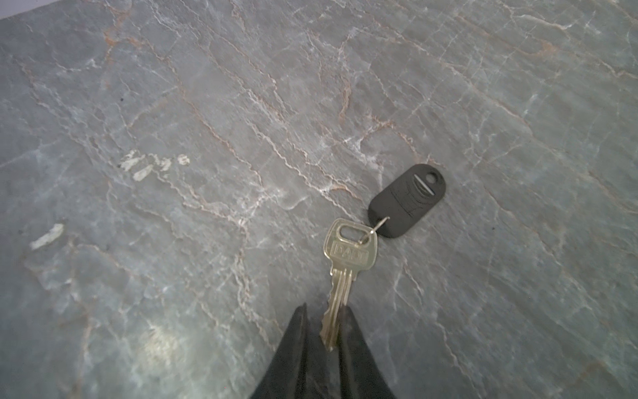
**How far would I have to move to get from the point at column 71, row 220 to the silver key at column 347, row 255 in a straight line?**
137 millimetres

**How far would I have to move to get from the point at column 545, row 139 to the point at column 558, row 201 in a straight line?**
38 millimetres

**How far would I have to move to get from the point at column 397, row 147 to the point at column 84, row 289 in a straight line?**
167 millimetres

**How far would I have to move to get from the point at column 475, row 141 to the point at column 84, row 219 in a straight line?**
214 millimetres

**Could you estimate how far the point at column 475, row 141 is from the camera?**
133 millimetres

